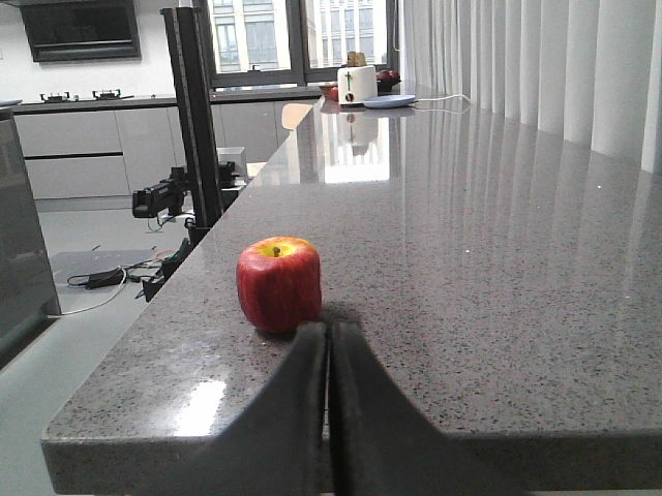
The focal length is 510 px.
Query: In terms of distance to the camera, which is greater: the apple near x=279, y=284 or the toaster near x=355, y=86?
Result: The toaster
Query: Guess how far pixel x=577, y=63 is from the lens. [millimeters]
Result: Around 1072 mm
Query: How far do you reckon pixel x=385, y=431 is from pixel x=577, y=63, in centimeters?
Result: Around 118.4 cm
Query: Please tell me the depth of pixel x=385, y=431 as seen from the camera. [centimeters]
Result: Around 7.4 cm
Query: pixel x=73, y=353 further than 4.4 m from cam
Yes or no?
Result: No
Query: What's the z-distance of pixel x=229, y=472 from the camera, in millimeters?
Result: Around 64 mm
